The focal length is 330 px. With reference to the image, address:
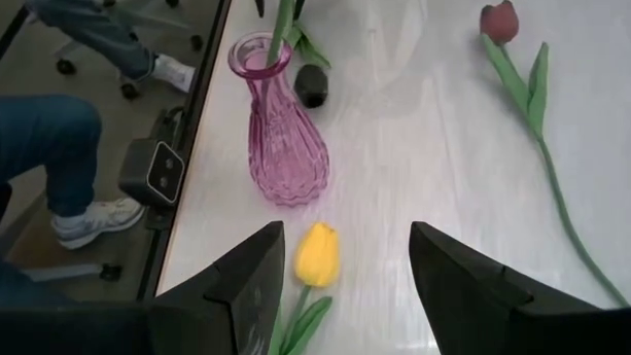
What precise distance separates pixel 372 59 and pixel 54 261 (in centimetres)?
147.1

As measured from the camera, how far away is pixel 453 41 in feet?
1.270

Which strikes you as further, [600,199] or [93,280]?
[93,280]

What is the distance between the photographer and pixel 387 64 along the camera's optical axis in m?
0.380

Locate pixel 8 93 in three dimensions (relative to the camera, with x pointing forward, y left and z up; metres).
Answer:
(1.760, 1.626, 0.447)

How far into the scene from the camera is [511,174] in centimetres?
30.1

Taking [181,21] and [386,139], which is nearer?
[386,139]

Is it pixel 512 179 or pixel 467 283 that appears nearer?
pixel 467 283

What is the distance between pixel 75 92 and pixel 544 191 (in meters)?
2.070

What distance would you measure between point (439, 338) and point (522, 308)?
35mm

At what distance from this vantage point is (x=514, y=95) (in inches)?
12.87

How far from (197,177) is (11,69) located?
2271 mm

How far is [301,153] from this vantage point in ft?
0.831

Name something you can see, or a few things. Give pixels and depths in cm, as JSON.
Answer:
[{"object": "pink vase", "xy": [282, 138], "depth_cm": 23.7}]

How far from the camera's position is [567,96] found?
33.7cm

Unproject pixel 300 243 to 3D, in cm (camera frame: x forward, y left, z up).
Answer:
(28.5, 1.3, -5.6)

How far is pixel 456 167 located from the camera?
30.9 cm

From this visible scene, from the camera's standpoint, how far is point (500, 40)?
1.175 feet
